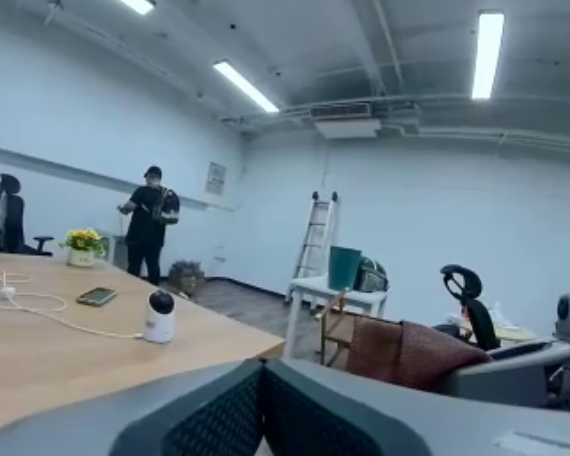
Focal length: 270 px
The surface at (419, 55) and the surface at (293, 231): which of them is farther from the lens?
That would be the surface at (293, 231).

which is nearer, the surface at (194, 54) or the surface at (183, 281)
It's the surface at (194, 54).

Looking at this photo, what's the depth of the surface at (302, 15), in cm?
It's 251 centimetres away.

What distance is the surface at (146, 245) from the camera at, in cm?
Somewhere near 288 centimetres.

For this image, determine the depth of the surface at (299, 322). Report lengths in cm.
335 centimetres or so.

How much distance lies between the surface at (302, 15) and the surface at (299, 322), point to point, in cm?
roughly 366 centimetres

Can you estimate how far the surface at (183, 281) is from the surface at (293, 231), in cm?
roughly 199 centimetres

